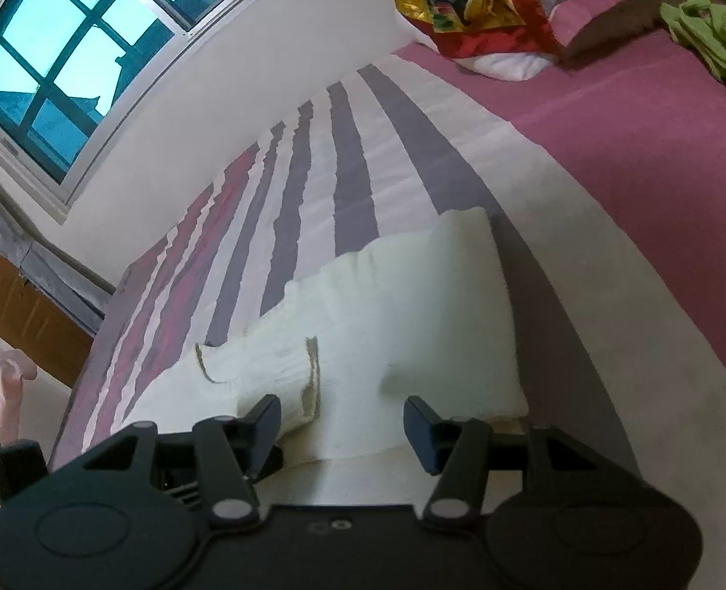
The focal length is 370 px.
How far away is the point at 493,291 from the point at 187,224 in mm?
1002

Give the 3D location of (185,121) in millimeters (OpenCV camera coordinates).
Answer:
(-553, -563, 980)

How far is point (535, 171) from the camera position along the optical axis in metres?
0.26

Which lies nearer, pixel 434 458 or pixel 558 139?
pixel 434 458

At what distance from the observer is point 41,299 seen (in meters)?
1.31

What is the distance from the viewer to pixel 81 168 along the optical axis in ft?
3.41

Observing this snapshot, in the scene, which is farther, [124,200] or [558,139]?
[124,200]

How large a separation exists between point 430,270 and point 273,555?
229 mm

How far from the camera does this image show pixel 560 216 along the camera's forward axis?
22.5cm

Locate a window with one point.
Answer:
(56, 80)

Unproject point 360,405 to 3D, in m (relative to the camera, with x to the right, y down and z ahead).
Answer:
(-0.001, 0.070, 0.227)

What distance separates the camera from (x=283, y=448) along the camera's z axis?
0.24 meters

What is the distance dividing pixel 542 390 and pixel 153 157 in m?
1.28

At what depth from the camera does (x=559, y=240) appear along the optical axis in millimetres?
215

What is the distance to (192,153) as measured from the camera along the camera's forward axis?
1.05 metres

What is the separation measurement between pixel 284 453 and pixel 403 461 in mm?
94

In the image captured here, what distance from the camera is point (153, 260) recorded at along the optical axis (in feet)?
3.36

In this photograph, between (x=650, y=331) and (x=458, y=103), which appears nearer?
(x=650, y=331)

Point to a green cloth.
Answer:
(709, 35)
